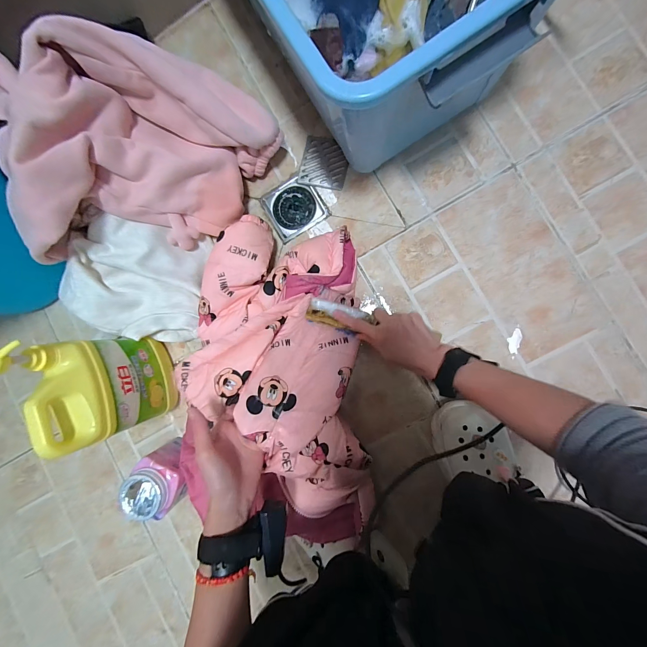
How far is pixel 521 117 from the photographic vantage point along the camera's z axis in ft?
1.622

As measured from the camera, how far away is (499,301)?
0.492 meters

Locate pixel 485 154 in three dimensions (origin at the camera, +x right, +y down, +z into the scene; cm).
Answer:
(27.8, -29.0, 50.0)

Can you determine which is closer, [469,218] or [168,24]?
[469,218]

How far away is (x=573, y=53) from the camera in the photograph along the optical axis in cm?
49.1

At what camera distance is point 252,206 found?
559 millimetres

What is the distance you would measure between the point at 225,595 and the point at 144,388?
31.2 cm

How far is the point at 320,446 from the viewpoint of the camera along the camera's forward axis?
377 mm

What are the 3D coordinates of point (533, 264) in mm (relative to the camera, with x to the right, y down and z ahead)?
(352, -98, 486)

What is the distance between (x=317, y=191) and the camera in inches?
21.40

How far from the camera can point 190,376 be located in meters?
0.423

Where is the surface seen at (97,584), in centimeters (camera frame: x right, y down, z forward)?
(-45.0, 52.0, 57.9)

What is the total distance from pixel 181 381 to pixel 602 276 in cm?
68.1

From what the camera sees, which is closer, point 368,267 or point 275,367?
point 275,367

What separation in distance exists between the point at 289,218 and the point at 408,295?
26.7cm

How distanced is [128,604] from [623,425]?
2.796ft

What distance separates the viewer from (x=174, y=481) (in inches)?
18.35

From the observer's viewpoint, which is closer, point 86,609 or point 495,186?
point 495,186

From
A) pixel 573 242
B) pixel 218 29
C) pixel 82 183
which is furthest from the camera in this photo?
pixel 218 29

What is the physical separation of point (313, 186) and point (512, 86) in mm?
373

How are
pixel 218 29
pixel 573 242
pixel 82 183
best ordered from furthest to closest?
pixel 218 29 → pixel 573 242 → pixel 82 183

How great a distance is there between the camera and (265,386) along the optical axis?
400 millimetres

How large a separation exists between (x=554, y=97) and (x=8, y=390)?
119.2cm
